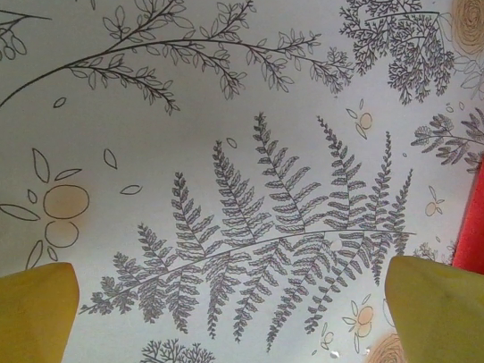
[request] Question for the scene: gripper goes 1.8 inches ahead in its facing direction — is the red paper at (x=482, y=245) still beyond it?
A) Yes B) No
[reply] A)
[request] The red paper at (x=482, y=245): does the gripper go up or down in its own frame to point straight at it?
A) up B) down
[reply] B)
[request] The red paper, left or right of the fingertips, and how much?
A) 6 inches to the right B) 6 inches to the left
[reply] A)
